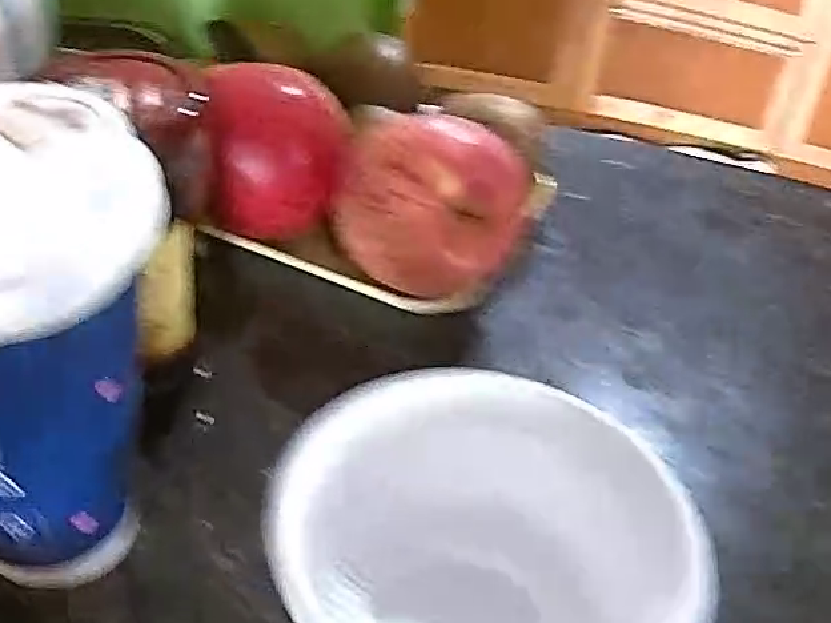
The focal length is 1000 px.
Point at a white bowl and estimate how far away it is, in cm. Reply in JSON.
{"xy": [453, 522], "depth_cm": 32.4}
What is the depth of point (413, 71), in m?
0.486
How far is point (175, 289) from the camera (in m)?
0.329
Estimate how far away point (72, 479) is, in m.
0.284
